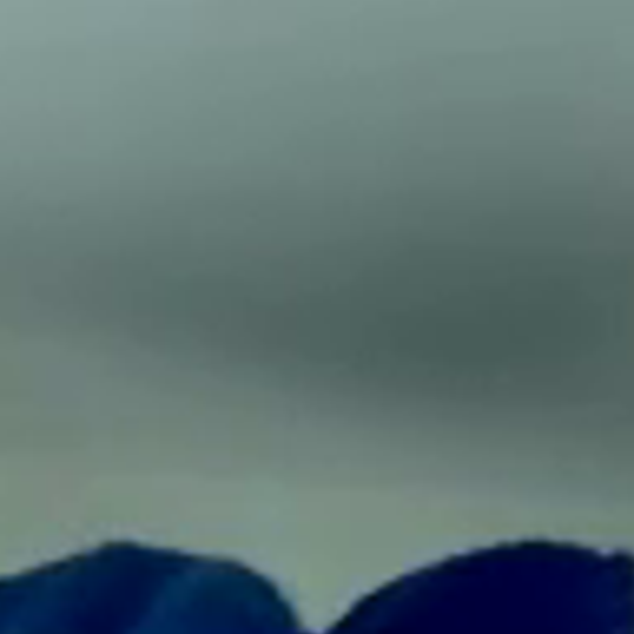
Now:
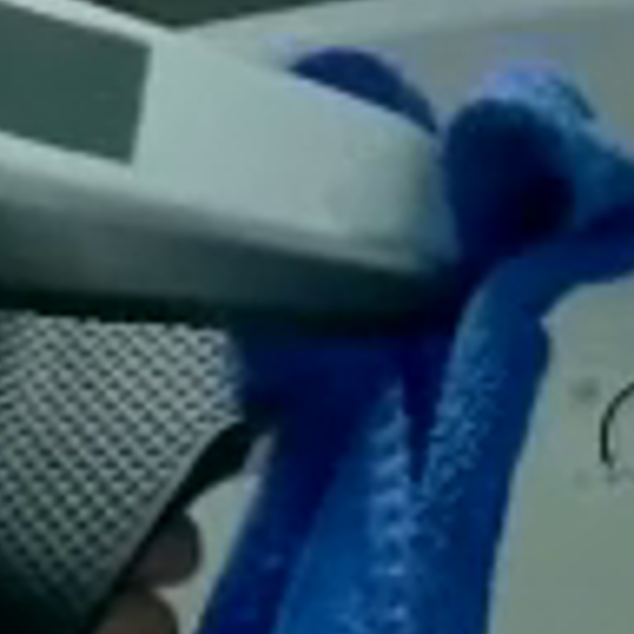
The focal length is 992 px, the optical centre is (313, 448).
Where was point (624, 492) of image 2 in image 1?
out of view
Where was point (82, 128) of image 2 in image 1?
moved
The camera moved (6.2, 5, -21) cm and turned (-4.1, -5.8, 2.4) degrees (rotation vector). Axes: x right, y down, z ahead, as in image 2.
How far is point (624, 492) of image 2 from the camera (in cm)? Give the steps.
Match in image 1: out of view, so can't triangulate
Depth ~ 35.5 cm
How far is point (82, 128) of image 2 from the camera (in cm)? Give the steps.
Match in image 1: it moved, so can't triangulate
Depth ~ 10.6 cm
